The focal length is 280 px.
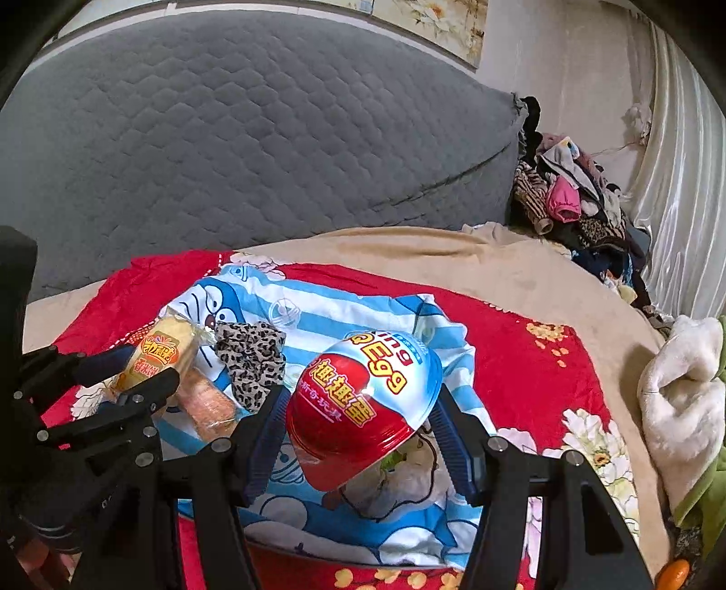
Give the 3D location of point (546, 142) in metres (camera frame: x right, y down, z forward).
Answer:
(0.972, -0.917, 1.004)

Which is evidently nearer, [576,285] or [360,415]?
[360,415]

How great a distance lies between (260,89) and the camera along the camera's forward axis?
0.392m

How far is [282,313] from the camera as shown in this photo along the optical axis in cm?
29.7

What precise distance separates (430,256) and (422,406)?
52.3 cm

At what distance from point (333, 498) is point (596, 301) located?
2.673 feet

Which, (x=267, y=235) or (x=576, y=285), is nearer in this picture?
(x=267, y=235)

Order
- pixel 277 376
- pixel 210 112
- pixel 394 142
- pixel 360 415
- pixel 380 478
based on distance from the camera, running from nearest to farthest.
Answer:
pixel 360 415 < pixel 380 478 < pixel 277 376 < pixel 210 112 < pixel 394 142

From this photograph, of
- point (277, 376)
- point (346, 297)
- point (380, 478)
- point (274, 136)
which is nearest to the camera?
point (380, 478)

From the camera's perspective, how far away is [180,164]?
0.389m

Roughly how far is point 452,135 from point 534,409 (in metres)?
0.793

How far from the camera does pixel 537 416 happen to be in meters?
0.253

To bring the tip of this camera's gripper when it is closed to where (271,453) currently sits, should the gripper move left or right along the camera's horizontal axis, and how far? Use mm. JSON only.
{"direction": "left", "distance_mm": 31}

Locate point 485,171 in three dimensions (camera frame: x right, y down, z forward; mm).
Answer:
(449, -525, 836)

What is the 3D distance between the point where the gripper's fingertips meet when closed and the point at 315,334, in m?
0.183

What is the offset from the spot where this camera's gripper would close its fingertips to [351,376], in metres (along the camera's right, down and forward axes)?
(-0.004, -0.017, -0.038)

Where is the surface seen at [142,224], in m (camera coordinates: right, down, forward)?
(-0.426, -0.180, 0.395)

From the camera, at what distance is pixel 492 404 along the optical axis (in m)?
0.269

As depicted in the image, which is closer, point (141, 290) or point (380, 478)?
point (380, 478)

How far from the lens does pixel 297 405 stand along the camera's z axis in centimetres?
9.4

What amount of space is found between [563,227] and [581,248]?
0.416 ft

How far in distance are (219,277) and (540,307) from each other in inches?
22.43

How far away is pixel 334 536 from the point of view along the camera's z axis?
0.499ft

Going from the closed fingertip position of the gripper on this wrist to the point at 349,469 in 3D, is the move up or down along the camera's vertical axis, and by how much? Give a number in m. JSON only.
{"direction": "down", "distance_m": 0.018}

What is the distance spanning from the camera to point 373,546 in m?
0.147

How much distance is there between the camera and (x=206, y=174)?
43.1 centimetres

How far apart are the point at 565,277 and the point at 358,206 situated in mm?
630
